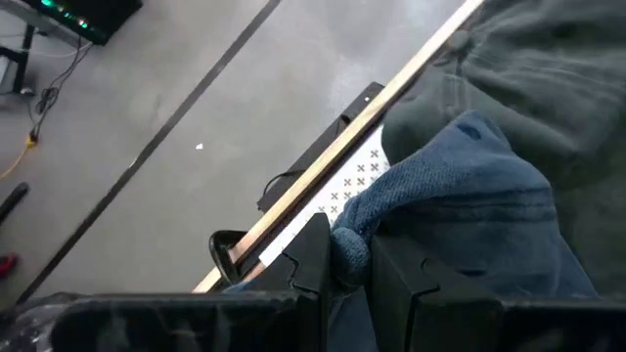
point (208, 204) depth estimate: 5.2 feet
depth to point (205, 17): 6.2 feet
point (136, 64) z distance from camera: 6.8 feet
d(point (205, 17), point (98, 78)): 3.2 feet
